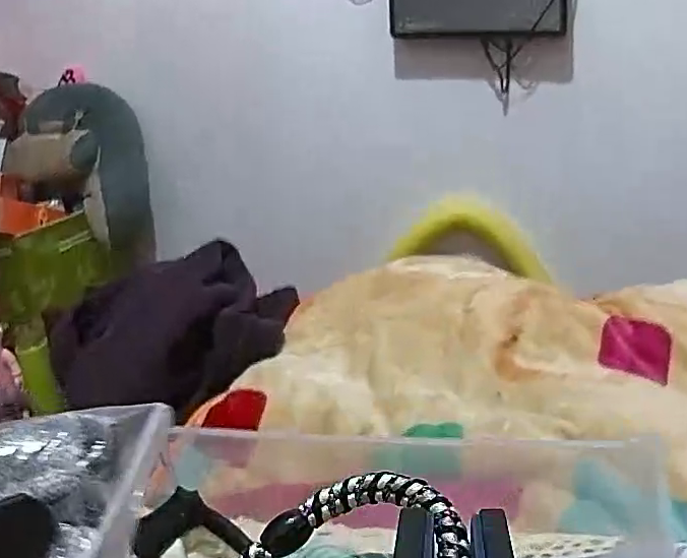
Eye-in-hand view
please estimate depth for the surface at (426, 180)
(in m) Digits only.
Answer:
1.53
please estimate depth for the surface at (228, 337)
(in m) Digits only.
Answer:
0.76
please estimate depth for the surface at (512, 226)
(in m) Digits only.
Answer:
1.48
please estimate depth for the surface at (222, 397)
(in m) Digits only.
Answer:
0.73
